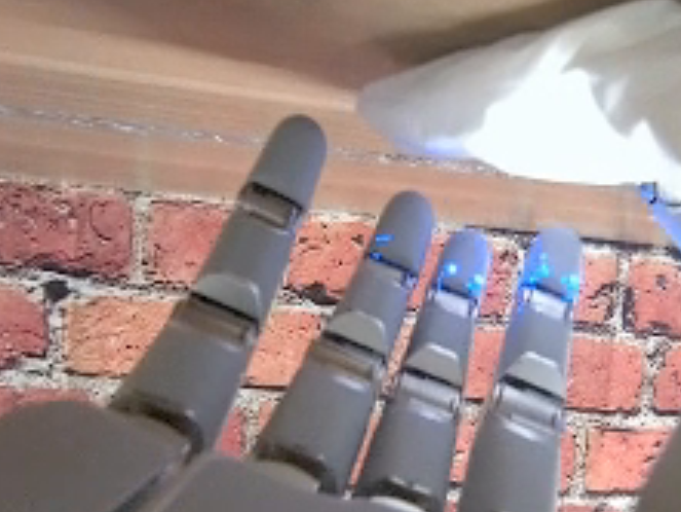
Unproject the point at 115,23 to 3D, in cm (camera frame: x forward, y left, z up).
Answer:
(16.7, 4.7, 4.6)

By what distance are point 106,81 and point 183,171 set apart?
0.618 ft

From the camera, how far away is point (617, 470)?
0.565 metres

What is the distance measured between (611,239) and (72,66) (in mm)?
461

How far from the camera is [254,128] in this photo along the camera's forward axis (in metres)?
0.270

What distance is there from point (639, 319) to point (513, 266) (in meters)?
0.127

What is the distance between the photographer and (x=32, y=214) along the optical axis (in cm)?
54.4

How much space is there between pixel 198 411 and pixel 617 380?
0.543m

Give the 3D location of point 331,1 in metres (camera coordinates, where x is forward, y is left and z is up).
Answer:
(0.136, 0.000, 0.043)

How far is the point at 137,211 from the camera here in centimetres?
54.7

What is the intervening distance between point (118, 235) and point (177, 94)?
1.110 ft

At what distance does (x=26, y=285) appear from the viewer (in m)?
0.543

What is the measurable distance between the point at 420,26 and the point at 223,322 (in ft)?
0.224

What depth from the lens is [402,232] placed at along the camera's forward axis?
5.80 inches

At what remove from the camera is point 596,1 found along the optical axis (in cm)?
11.6

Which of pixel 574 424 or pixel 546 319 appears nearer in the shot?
pixel 546 319

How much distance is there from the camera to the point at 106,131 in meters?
0.312

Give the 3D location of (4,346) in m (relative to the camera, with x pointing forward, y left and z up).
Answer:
(0.541, 0.236, -0.065)

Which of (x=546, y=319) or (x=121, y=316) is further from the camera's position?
(x=121, y=316)

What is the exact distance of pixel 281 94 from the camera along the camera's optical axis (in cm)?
21.2

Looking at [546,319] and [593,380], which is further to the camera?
[593,380]
